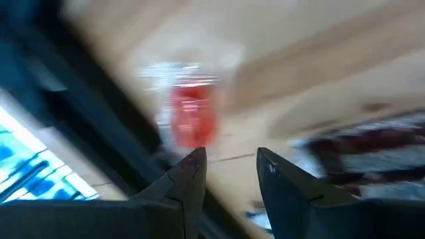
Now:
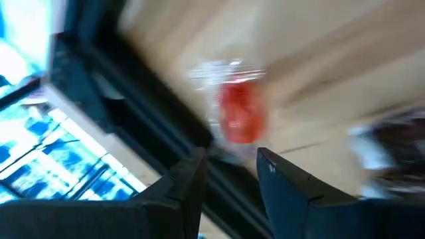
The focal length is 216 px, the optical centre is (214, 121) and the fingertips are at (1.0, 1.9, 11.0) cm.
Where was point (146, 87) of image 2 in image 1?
[92, 81]
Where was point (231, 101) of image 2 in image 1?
[183, 104]
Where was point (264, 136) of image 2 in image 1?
[215, 142]
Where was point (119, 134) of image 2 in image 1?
[59, 129]
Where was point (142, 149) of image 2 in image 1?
[86, 148]
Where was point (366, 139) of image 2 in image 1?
[304, 151]
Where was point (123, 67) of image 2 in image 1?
[66, 55]
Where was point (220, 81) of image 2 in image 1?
[172, 83]
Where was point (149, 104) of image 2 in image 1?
[95, 100]
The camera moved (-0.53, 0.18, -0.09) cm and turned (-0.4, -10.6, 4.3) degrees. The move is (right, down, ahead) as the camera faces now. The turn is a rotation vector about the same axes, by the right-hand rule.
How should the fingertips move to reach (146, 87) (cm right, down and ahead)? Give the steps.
In image 1: (92, 81)
Lens distortion: small
Without the rotation = (92, 81) rotated by (0.4, 10.6, -4.3) degrees = (138, 90)
Parallax in x = 138 - 146 = -8 px, too small to triangulate
Depth by eye ~ 13.5 cm
Right of the camera = (x - centre x) * depth / focal length = (146 - 214) * 13.5 / 216 = -4.2 cm
Down from the camera = (y - centre y) * depth / focal length = (87 - 121) * 13.5 / 216 = -2.1 cm
From the fingertips = (right, down, depth) - fingertips = (-4.2, -2.1, 13.5) - (1.0, 1.9, 11.0) = (-5.2, -4.0, 2.5) cm
Between the fingers? no
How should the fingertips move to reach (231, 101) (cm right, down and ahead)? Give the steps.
In image 1: (183, 104)
Lens distortion: small
Without the rotation = (183, 104) rotated by (0.4, 10.6, -4.3) degrees = (222, 104)
Parallax in x = 222 - 231 = -9 px, too small to triangulate
Depth by eye ~ 11.7 cm
Right of the camera = (x - centre x) * depth / focal length = (231 - 214) * 11.7 / 216 = 0.9 cm
Down from the camera = (y - centre y) * depth / focal length = (101 - 121) * 11.7 / 216 = -1.1 cm
From the fingertips = (right, down, depth) - fingertips = (0.9, -1.1, 11.7) - (1.0, 1.9, 11.0) = (-0.1, -3.0, 0.7) cm
Between the fingers? no
